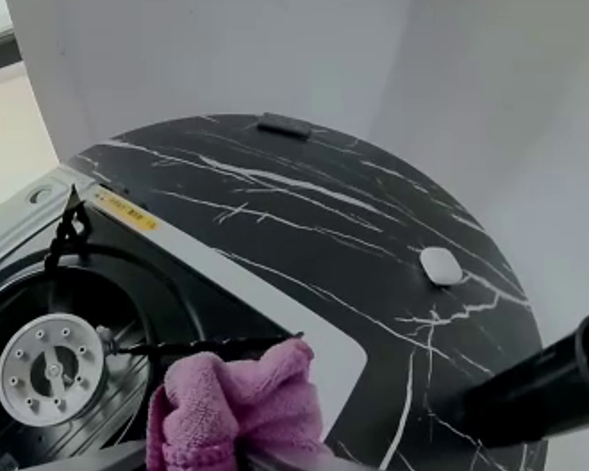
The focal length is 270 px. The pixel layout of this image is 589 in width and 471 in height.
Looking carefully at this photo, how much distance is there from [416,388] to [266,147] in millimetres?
416

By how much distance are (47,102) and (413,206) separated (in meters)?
0.843

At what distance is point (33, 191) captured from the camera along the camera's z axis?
0.596 feet

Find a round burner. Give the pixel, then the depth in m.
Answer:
(52, 368), 0.094 m

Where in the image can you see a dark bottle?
[573,368]

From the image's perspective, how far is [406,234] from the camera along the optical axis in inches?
15.51

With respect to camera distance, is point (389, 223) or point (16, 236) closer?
point (16, 236)

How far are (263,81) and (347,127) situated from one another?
0.359m

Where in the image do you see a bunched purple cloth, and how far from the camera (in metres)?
[216, 450], 0.068 metres

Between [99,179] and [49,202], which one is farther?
[99,179]

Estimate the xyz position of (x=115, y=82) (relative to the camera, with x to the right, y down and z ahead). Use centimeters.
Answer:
(-41.2, -42.1, 57.8)

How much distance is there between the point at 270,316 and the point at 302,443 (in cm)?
7.2

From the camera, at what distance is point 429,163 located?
0.885 meters

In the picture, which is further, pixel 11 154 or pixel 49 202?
pixel 11 154

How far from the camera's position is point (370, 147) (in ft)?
1.914

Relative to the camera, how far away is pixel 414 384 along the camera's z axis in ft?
0.775

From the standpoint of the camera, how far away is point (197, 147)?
0.446 m

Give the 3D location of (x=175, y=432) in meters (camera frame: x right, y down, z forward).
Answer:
(-0.037, 0.066, 0.068)

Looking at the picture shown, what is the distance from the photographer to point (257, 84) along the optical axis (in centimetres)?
77.6

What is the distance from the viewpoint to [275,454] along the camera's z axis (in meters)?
0.075
